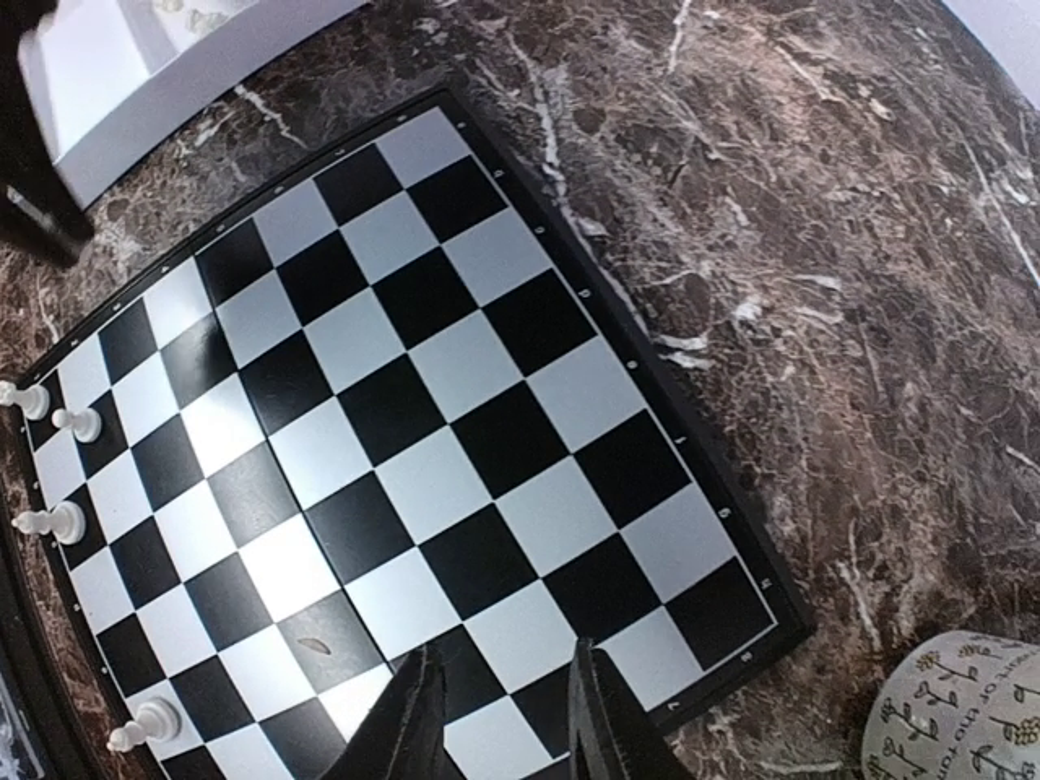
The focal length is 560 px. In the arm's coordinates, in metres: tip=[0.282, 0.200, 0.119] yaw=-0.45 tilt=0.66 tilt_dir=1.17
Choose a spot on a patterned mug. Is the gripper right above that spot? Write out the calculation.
Patterned mug: at (933, 714)
Going straight down, the gripper lands at: (516, 598)
Error right in the picture ≈ 0.154 m
Error up in the picture ≈ -0.056 m
Picture right, in the arm's axes = (cos(yaw), sin(yaw)) = (cos(-0.45), sin(-0.45)) = (0.900, -0.435)
Picture up, in the arm's axes = (-sin(yaw), cos(yaw)) = (0.435, 0.900)
Move = error right · picture right + error up · picture up = 0.154 · (0.900, -0.435) + (-0.056) · (0.435, 0.900) = (0.114, -0.117) m
Target = tip + move = (0.282, 0.200) + (0.114, -0.117) = (0.396, 0.083) m
Distance to move = √(0.114² + (-0.117)²) = 0.163 m
Lined up (within 0.02 m)? 0.163 ≥ 0.02, so no
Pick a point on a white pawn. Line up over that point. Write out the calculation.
White pawn: at (85, 423)
Going straight down, the gripper lands at: (516, 598)
Error right in the picture ≈ -0.191 m
Error up in the picture ≈ 0.059 m
Picture right, in the arm's axes = (cos(yaw), sin(yaw)) = (cos(-0.45), sin(-0.45)) = (0.900, -0.435)
Picture up, in the arm's axes = (-sin(yaw), cos(yaw)) = (0.435, 0.900)
Move = error right · picture right + error up · picture up = -0.191 · (0.900, -0.435) + 0.059 · (0.435, 0.900) = (-0.146, 0.136) m
Target = tip + move = (0.282, 0.200) + (-0.146, 0.136) = (0.136, 0.336) m
Distance to move = √((-0.146)² + 0.136²) = 0.200 m
Lined up to begin with (within 0.02 m)? 0.200 ≥ 0.02, so no
